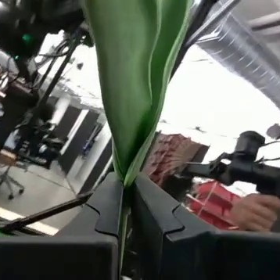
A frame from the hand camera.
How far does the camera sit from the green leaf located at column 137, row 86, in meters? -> about 0.091m
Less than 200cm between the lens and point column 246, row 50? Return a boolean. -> false
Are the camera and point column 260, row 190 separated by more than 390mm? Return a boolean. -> true
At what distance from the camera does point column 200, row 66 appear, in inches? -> about 148.6in
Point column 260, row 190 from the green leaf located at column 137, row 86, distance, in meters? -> about 0.669m
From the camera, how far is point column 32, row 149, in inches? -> about 71.8in
